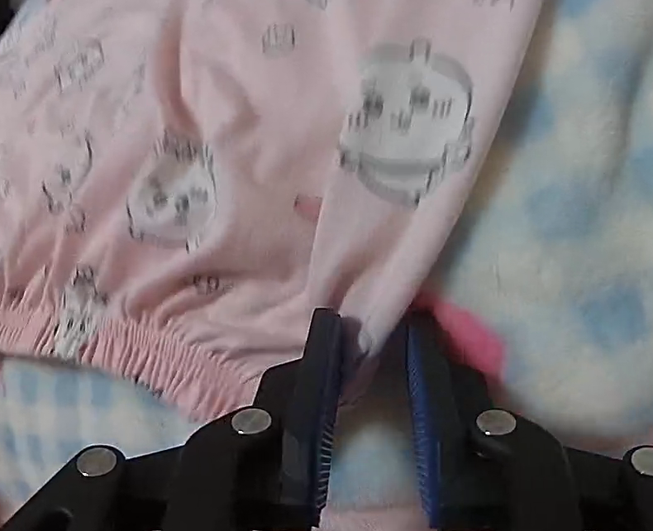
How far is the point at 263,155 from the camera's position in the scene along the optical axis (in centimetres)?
15.3

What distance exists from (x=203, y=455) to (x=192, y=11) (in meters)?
0.204

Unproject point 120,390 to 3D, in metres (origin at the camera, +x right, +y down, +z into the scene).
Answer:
(-0.075, 0.047, 0.172)

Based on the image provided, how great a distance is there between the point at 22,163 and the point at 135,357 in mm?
169

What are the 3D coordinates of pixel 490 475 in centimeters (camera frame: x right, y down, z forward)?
(2.5, 3.4, 7.4)

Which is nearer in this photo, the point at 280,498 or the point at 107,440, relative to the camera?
the point at 280,498

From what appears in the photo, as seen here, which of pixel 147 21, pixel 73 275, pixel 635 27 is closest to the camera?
pixel 635 27

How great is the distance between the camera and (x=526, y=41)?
0.378 ft

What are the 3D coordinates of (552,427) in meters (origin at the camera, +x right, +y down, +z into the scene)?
(0.048, 0.037, 0.101)

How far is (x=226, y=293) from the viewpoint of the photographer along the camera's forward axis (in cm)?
15.4

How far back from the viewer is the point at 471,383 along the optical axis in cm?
9.5

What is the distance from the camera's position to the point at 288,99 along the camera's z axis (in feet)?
0.507

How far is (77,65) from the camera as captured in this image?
266 mm

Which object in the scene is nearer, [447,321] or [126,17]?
[447,321]

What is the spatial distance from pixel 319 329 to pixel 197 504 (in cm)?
5.4

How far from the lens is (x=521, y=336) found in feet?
0.352

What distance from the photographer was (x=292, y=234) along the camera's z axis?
145 millimetres

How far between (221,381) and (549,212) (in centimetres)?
10.1

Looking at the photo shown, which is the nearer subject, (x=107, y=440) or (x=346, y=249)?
(x=346, y=249)

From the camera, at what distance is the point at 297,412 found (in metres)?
0.088

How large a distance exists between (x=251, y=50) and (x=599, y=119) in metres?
0.121

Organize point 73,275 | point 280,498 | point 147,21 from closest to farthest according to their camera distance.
point 280,498 → point 73,275 → point 147,21

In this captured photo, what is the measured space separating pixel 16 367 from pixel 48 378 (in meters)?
0.031
